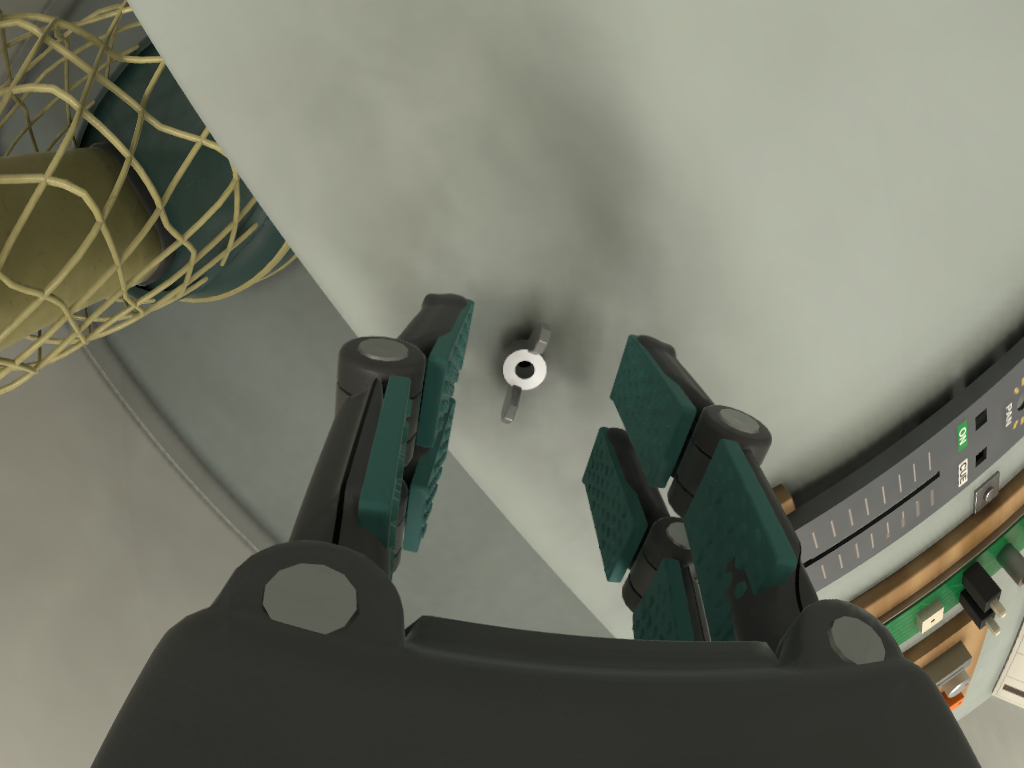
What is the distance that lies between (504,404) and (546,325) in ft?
0.10

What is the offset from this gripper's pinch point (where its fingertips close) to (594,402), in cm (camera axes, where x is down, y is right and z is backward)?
(-0.4, 2.4, -5.2)

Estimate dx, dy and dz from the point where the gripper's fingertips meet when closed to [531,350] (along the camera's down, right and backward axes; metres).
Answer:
(-0.021, 0.000, -0.027)

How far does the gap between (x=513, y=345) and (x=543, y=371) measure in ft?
0.05

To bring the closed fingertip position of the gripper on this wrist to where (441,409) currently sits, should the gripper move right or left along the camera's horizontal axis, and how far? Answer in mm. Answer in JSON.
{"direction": "left", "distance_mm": 20}

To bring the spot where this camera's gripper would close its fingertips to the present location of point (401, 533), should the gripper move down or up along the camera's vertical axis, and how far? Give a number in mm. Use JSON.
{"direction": "down", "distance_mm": 21}

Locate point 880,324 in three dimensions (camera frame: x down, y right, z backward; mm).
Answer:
(-25, 153, -166)

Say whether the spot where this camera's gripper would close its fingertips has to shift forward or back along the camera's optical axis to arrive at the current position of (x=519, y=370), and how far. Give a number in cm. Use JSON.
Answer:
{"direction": "forward", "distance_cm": 4.3}

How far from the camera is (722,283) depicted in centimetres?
16.2

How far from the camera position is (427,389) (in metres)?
0.09

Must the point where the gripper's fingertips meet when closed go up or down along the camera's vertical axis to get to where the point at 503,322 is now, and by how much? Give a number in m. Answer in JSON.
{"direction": "up", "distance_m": 0.032}

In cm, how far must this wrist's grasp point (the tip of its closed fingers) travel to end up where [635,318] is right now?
6.3

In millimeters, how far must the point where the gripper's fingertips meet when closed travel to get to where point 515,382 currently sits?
40

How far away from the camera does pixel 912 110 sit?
0.13 m

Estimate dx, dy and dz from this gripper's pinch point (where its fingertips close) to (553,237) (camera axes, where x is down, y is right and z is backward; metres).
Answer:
(-0.059, 0.008, -0.028)

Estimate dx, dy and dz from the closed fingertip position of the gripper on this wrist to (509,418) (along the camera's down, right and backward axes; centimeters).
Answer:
(0.0, -0.7, -3.3)

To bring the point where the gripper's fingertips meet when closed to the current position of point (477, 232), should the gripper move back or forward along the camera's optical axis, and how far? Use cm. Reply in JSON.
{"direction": "forward", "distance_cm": 2.7}

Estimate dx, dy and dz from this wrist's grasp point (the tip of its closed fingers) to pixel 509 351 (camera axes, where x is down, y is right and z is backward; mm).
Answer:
(-22, -7, -38)

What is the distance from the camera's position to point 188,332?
3.361 ft

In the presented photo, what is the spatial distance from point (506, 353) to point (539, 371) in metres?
0.01
